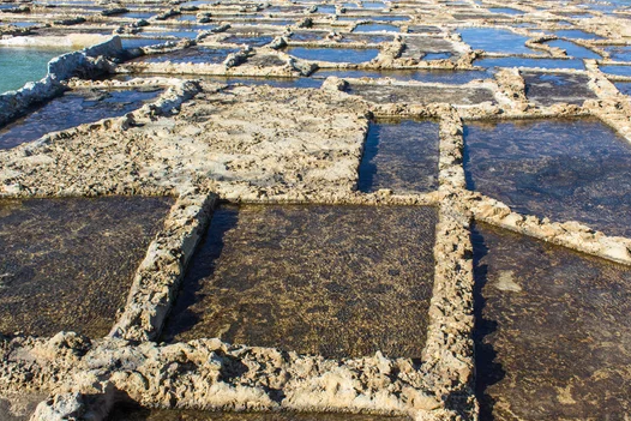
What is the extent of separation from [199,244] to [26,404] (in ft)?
6.89

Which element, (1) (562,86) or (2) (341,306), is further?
(1) (562,86)

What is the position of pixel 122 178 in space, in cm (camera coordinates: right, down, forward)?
(-216, -36, 634)

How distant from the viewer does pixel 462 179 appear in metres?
6.31

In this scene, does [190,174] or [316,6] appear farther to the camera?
[316,6]

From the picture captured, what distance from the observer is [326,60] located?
1296cm

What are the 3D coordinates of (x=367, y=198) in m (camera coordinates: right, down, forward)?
(0.54, -0.13, 5.86)

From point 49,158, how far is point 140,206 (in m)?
1.85

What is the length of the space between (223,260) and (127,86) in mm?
6585

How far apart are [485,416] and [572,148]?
5.30 meters

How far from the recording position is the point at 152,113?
835 centimetres

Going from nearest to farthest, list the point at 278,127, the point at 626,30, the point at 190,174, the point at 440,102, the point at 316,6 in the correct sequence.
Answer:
the point at 190,174
the point at 278,127
the point at 440,102
the point at 626,30
the point at 316,6

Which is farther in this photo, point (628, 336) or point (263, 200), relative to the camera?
point (263, 200)

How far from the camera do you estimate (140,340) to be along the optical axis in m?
3.86

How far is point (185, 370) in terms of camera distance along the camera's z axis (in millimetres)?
3539

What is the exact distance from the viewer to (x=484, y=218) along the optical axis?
559 cm

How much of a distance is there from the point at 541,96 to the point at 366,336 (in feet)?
24.9

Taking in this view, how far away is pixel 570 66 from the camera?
1245cm

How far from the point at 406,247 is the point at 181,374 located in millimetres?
2396

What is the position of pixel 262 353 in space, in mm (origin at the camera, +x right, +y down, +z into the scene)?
(-347, 928, 3685)

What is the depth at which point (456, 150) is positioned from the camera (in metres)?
7.19

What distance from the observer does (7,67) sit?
39.3ft

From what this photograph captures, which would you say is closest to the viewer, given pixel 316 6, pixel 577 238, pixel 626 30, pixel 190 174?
pixel 577 238
